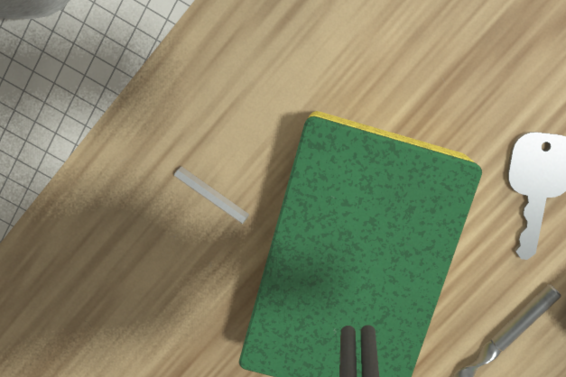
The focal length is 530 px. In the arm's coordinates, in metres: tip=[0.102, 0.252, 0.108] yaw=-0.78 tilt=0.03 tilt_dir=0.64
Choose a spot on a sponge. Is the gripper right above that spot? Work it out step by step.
Sponge: at (357, 251)
Spot straight below the gripper: (354, 251)
Offset right in the picture ~ 0.001 m
Offset up in the picture ~ 0.000 m
Picture right, in the arm's axes = (cos(yaw), sin(yaw)) = (cos(-0.78), sin(-0.78)) = (0.711, -0.703)
Picture up, in the arm's axes = (-sin(yaw), cos(yaw)) = (0.703, 0.711)
Move = offset right * picture right + offset up * picture up = 0.001 * (0.711, -0.703) + 0.000 * (0.703, 0.711) = (0.001, -0.001) m
New position = tip + move = (0.102, 0.252) + (0.001, -0.001) = (0.103, 0.251) m
Length of the move = sqrt(0.001**2 + (-0.001)**2) = 0.001 m
Lined up (within 0.02 m)? 0.001 < 0.02, so yes
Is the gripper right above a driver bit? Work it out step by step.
Driver bit: at (211, 195)
Spot straight below the gripper: (354, 251)
Offset right in the picture ~ -0.054 m
Offset up in the picture ~ 0.017 m
Picture right, in the arm's axes = (cos(yaw), sin(yaw)) = (cos(-0.78), sin(-0.78)) = (0.711, -0.703)
Picture up, in the arm's axes = (-sin(yaw), cos(yaw)) = (0.703, 0.711)
Move = offset right * picture right + offset up * picture up = -0.054 * (0.711, -0.703) + 0.017 * (0.703, 0.711) = (-0.026, 0.050) m
New position = tip + move = (0.102, 0.252) + (-0.026, 0.050) = (0.076, 0.302) m
Length of the move = sqrt((-0.026)**2 + 0.050**2) = 0.056 m
Lined up (within 0.02 m)? 0.056 >= 0.02, so no
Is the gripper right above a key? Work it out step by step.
Key: at (538, 179)
Spot straight below the gripper: (354, 251)
Offset right in the picture ~ 0.072 m
Offset up in the picture ~ 0.019 m
Picture right, in the arm's axes = (cos(yaw), sin(yaw)) = (cos(-0.78), sin(-0.78)) = (0.711, -0.703)
Picture up, in the arm's axes = (-sin(yaw), cos(yaw)) = (0.703, 0.711)
Move = offset right * picture right + offset up * picture up = 0.072 * (0.711, -0.703) + 0.019 * (0.703, 0.711) = (0.065, -0.037) m
New position = tip + move = (0.102, 0.252) + (0.065, -0.037) = (0.167, 0.215) m
Length of the move = sqrt(0.065**2 + (-0.037)**2) = 0.075 m
Lined up (within 0.02 m)? 0.075 >= 0.02, so no
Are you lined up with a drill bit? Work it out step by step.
Drill bit: at (509, 333)
Spot straight below the gripper: (354, 251)
Offset right in the picture ~ 0.062 m
Offset up in the picture ~ -0.044 m
Picture right, in the arm's axes = (cos(yaw), sin(yaw)) = (cos(-0.78), sin(-0.78)) = (0.711, -0.703)
Picture up, in the arm's axes = (-sin(yaw), cos(yaw)) = (0.703, 0.711)
Move = offset right * picture right + offset up * picture up = 0.062 * (0.711, -0.703) + (-0.044) * (0.703, 0.711) = (0.013, -0.075) m
New position = tip + move = (0.102, 0.252) + (0.013, -0.075) = (0.115, 0.177) m
Length of the move = sqrt(0.013**2 + (-0.075)**2) = 0.076 m
Lined up (within 0.02 m)? 0.076 >= 0.02, so no
